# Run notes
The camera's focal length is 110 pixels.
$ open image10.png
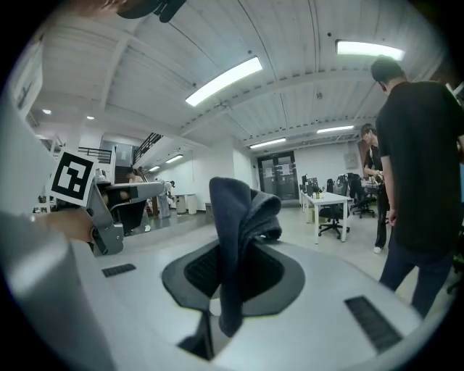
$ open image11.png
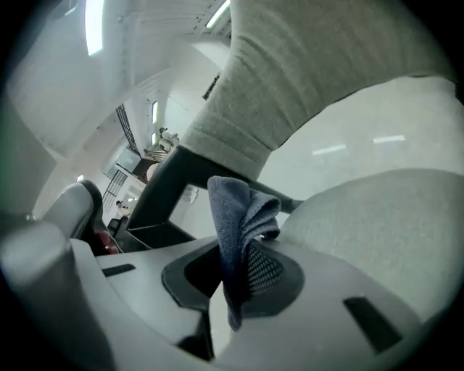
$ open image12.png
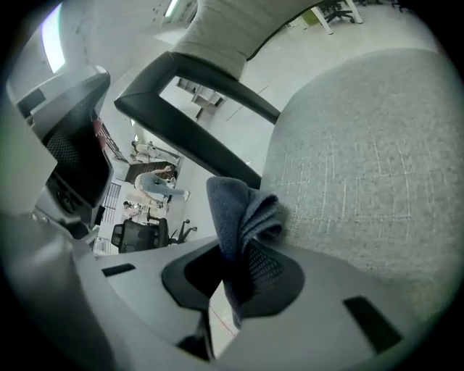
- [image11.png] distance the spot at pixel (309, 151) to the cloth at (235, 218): 0.9m
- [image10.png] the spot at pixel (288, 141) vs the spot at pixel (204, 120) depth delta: 1.6m
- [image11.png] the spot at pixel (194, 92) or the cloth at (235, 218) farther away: the spot at pixel (194, 92)
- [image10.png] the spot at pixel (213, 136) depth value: 3.5m
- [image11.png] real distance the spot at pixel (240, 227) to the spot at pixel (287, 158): 1.0m
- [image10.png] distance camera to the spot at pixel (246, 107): 2.2m
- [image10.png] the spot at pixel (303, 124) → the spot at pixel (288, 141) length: 1.0m
